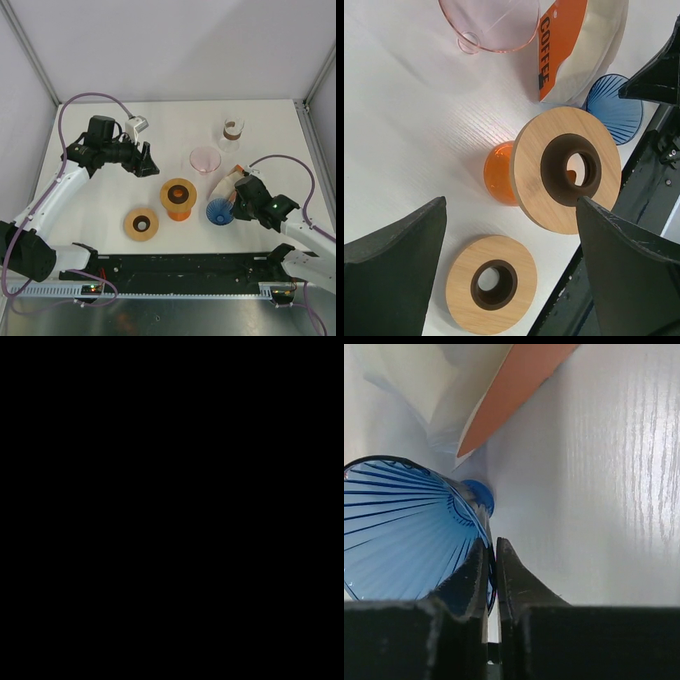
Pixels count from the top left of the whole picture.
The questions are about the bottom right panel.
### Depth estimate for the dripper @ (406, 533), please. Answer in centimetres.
About 17.9 cm.

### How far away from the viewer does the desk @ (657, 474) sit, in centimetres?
About 18.4 cm.

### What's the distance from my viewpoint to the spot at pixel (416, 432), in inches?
About 8.2 in.

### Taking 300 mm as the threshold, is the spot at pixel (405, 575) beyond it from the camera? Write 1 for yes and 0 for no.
0

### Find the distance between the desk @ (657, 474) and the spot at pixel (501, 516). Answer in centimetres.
About 9.7 cm.

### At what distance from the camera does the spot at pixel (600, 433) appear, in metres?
About 0.183 m.

